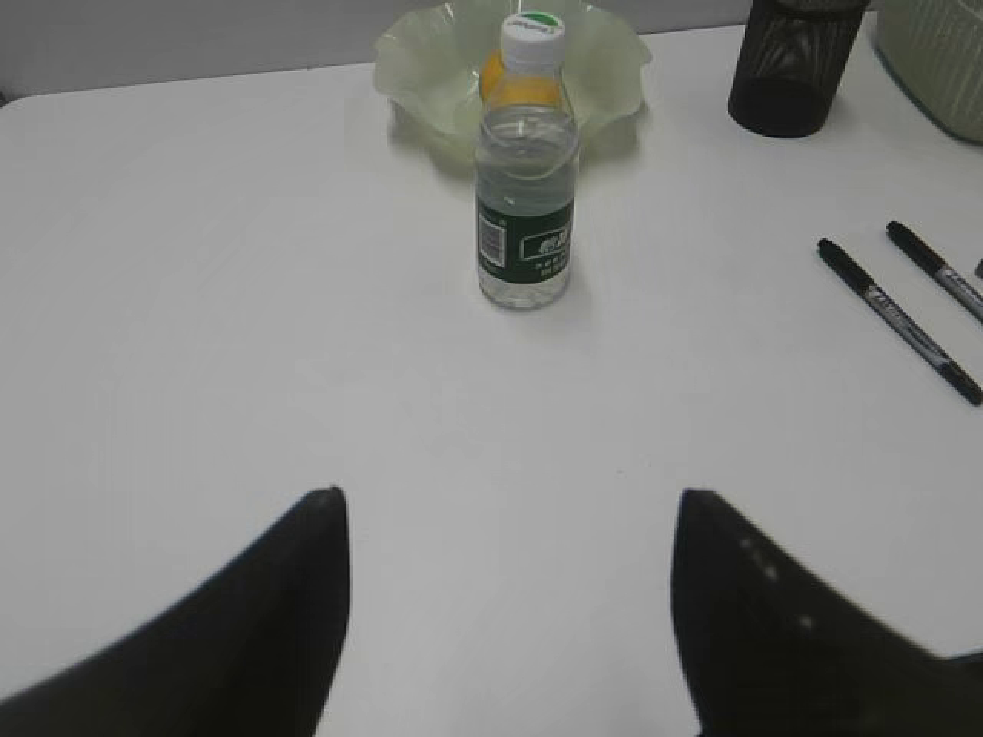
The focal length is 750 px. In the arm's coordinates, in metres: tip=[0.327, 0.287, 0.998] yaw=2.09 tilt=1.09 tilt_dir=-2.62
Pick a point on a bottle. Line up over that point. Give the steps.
Bottle: pixel (527, 149)
Going straight down, the gripper lands: below the image
Gap right in the image ≈ 0.013 m
Gap up in the image ≈ 0.281 m
Image right, in the arm's axes = (cos(yaw), sin(yaw)) = (cos(2.09), sin(2.09)) = (-0.496, 0.868)
Image up, in the arm's axes = (-sin(yaw), cos(yaw)) = (-0.868, -0.496)
Move = gap right * image right + gap up * image up = 0.013 * (-0.496, 0.868) + 0.281 * (-0.868, -0.496) = (-0.250, -0.128) m
Target = tip + move = (0.327, 0.287) + (-0.250, -0.128) = (0.077, 0.159) m
Distance to move = sqrt((-0.250)^2 + (-0.128)^2) = 0.281 m
Lined up already (within 0.02 m)? 0.281 >= 0.02, so no
